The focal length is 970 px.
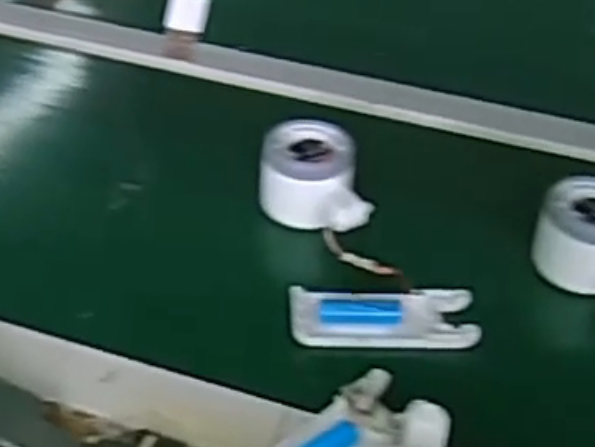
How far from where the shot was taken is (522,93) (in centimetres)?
111.2

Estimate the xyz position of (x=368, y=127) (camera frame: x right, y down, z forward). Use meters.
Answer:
(0.054, -0.073, 0.726)

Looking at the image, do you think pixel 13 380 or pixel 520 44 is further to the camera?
pixel 520 44

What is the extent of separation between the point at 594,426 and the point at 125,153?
481 millimetres

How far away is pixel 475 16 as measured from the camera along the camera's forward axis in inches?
43.87

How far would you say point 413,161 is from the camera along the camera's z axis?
69.7 cm

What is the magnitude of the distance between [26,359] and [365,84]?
2.579 ft

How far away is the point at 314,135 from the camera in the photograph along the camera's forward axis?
2.098ft

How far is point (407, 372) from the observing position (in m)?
0.604

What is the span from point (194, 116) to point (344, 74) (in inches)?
15.57

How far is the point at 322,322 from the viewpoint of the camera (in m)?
0.562

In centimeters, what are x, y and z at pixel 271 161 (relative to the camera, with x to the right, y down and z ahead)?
(-1.7, -4.1, 63.1)

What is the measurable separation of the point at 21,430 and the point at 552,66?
0.770 metres

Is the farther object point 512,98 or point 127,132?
point 512,98

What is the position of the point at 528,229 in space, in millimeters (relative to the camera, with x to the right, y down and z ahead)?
(149, 4, 627)

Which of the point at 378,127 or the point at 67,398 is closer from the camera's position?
the point at 67,398

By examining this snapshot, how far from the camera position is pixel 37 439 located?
19.30 inches

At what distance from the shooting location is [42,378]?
518mm

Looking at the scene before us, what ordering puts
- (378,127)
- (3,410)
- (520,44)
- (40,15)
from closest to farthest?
1. (3,410)
2. (378,127)
3. (40,15)
4. (520,44)

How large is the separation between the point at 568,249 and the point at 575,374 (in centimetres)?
7.9

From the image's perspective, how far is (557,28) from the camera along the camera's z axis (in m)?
1.053

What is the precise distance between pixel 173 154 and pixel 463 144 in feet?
1.032

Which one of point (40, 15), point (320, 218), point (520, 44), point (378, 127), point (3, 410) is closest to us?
point (3, 410)
